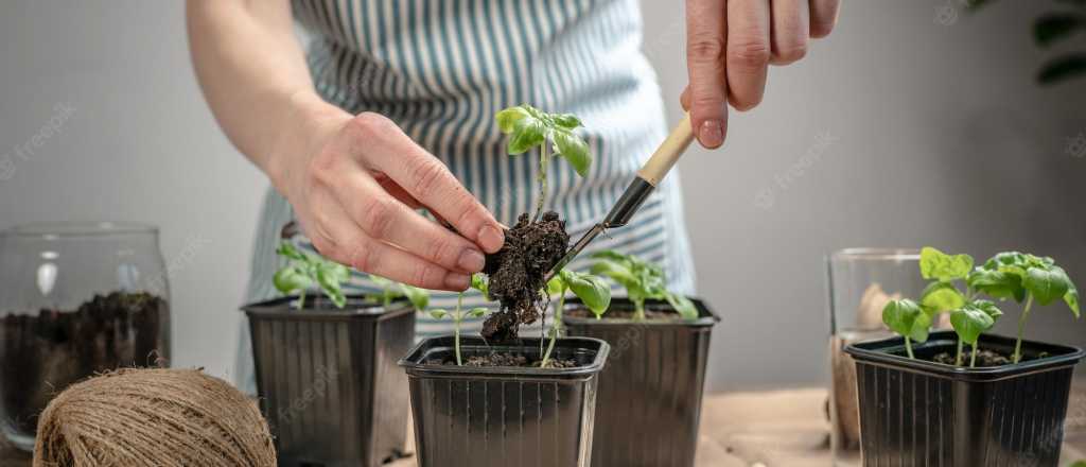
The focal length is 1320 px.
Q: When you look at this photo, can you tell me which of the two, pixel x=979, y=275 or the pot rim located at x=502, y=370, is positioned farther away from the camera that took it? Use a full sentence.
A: For pixel x=979, y=275 versus the pot rim located at x=502, y=370, the deeper object is pixel x=979, y=275.
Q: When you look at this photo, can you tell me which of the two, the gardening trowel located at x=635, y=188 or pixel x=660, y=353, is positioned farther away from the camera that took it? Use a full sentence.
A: For the gardening trowel located at x=635, y=188 versus pixel x=660, y=353, the deeper object is pixel x=660, y=353.
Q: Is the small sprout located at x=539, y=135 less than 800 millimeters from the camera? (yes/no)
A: Yes
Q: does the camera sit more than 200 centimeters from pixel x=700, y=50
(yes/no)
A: No
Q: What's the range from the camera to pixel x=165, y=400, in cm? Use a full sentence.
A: Pixel x=165, y=400 appears at a camera distance of 68.1 centimeters.
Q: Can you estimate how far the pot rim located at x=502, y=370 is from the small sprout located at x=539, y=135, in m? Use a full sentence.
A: From the small sprout located at x=539, y=135 to the pot rim located at x=502, y=370 it is 0.117 meters.
